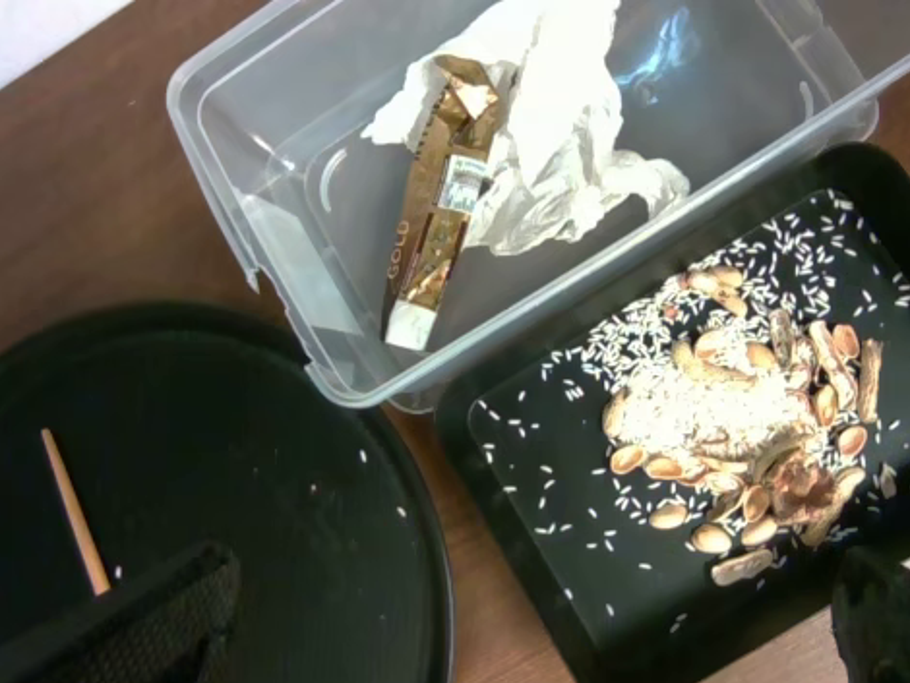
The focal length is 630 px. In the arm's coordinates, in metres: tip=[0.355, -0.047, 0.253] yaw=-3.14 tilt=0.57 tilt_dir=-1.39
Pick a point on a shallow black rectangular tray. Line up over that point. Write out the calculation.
Shallow black rectangular tray: at (651, 627)
Where the gripper would land: (586, 470)
Offset right in the image ≈ 0.035 m
Offset up in the image ≈ -0.083 m
Image right, in the arm's axes = (cos(yaw), sin(yaw)) = (cos(-3.14), sin(-3.14)) = (-1.000, -0.002)
Image up, in the arm's axes = (-sin(yaw), cos(yaw)) = (0.002, -1.000)
Move = offset right × image right + offset up × image up = 0.035 × (-1.000, -0.002) + (-0.083) × (0.002, -1.000) = (-0.035, 0.083) m
New position = tip + move = (0.355, -0.047) + (-0.035, 0.083) = (0.320, 0.036) m
Distance to move = √((-0.035)² + 0.083²) = 0.090 m
Lined up to begin with (within 0.02 m)? 0.090 ≥ 0.02, so no
